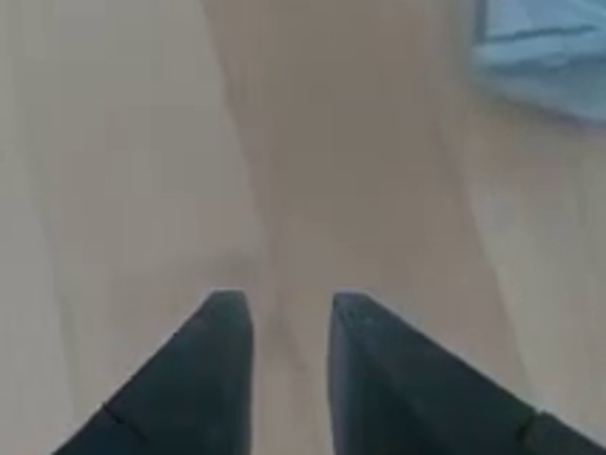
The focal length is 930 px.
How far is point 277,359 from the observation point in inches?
7.66

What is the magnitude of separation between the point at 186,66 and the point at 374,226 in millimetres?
57

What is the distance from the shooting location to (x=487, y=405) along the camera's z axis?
0.259 ft

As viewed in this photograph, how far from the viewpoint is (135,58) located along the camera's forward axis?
21.4 cm

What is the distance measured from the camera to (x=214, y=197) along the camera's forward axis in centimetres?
20.5

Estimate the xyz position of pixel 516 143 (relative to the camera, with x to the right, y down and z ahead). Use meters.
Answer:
(0.049, -0.020, 0.223)

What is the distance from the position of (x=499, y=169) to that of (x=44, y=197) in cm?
10.4

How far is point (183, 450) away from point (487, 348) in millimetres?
145

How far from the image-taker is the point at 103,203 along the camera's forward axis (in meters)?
0.20

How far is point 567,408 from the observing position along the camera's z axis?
0.662 feet

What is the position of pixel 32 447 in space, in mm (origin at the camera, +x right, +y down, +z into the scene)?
(-54, 44, 180)

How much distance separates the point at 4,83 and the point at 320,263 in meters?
0.08

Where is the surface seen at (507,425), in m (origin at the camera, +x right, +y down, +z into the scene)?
(0.016, 0.016, 0.075)

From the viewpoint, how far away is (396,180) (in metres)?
0.21

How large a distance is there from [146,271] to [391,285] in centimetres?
5.3

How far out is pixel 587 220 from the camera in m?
0.22

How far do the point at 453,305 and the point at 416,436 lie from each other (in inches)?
5.16

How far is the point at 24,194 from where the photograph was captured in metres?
0.20
